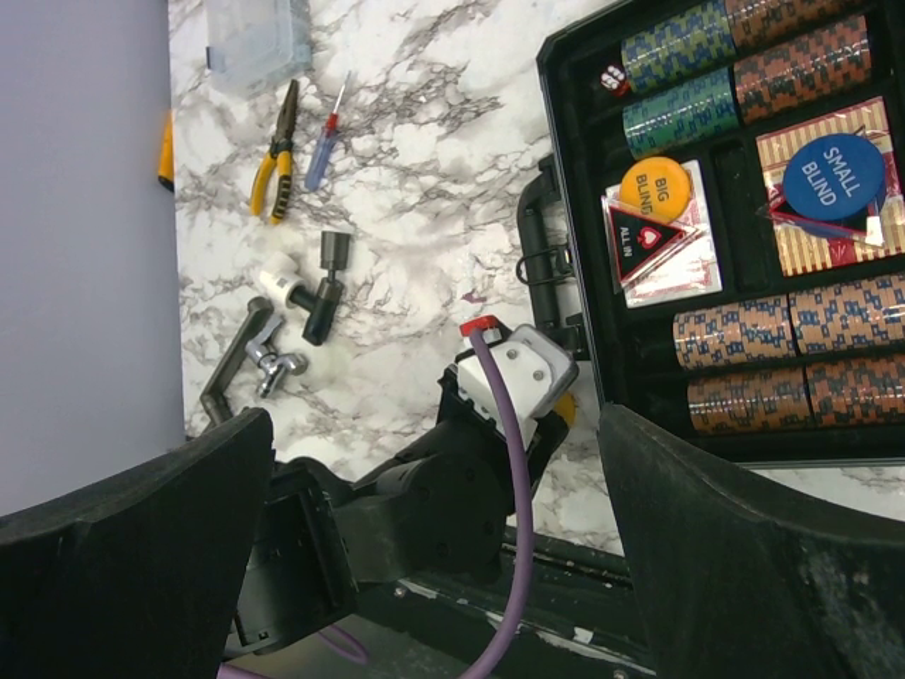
Input: I'm trying to figure out if the blue disc at 835,177 or the yellow disc at 655,187 is closer to the camera. Which? Use a full sentence.
Output: The blue disc at 835,177 and the yellow disc at 655,187 differ in depth, and the closer of them is the blue disc.
Input: How wide does the hand have to open to take the yellow disc at 655,187? Use a full sentence.
Output: From the image, the width of the yellow disc at 655,187 is estimated at 0.046 metres.
